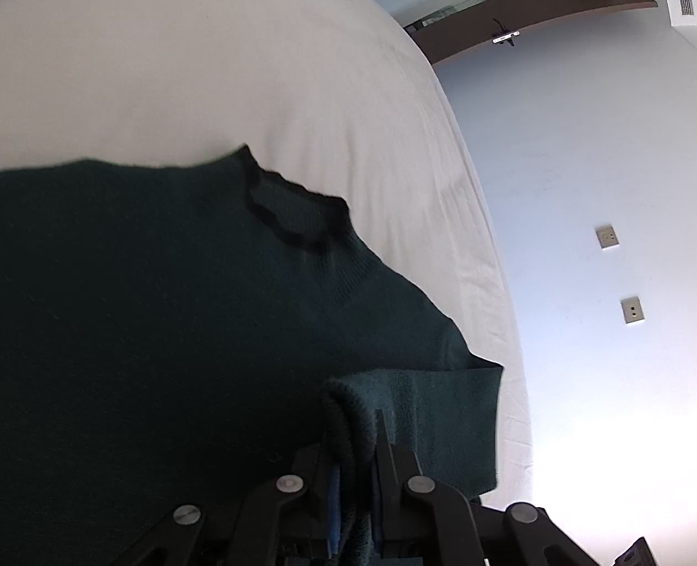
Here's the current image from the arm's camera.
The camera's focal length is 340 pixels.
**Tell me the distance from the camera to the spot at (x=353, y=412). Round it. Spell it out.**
ten centimetres

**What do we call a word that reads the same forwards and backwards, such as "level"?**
It is called a palindrome.

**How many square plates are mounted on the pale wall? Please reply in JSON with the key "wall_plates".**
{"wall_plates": 2}

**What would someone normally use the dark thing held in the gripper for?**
It is a piece of clothing, worn on the upper body to keep warm.

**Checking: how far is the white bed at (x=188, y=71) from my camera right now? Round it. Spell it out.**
eighteen centimetres

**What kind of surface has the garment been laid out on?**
A bed with a pale sheet

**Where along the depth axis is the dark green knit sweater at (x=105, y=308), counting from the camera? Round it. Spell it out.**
eleven centimetres

